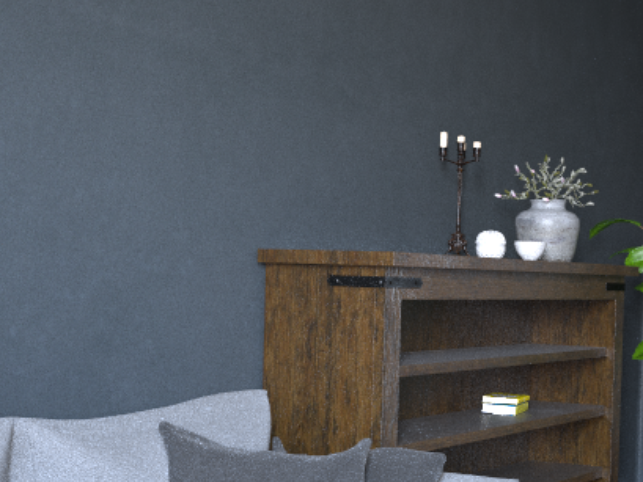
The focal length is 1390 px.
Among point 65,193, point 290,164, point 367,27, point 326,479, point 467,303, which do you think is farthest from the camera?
point 467,303

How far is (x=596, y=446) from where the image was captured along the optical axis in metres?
5.41

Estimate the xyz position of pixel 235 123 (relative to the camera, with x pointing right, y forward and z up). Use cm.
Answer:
(-24, 400, 33)

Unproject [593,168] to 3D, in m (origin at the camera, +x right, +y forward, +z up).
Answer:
(1.22, 6.20, 0.33)

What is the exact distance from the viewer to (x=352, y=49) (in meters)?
4.51

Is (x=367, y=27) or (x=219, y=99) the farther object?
(x=367, y=27)

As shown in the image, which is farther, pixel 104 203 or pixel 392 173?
pixel 392 173

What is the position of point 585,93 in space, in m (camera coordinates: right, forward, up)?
(1.16, 6.11, 0.66)

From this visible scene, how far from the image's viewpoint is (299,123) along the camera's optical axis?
4.26 meters

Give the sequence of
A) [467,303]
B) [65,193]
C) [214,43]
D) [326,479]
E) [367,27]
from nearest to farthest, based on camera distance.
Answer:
1. [326,479]
2. [65,193]
3. [214,43]
4. [367,27]
5. [467,303]

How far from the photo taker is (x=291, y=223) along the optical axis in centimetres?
423

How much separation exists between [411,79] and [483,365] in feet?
3.42

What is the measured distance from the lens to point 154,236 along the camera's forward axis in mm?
3716

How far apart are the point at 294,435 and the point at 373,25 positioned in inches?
55.6

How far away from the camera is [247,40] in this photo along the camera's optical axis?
404 centimetres

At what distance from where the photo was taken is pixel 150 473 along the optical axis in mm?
3092

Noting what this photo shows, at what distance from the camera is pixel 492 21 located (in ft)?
17.5

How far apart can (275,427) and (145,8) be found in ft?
4.03

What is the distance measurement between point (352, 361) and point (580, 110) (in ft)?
8.41

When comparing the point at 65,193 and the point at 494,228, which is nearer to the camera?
the point at 65,193

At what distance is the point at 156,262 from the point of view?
3719 millimetres

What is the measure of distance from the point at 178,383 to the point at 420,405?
4.14 ft

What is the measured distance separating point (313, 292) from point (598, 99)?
269 centimetres
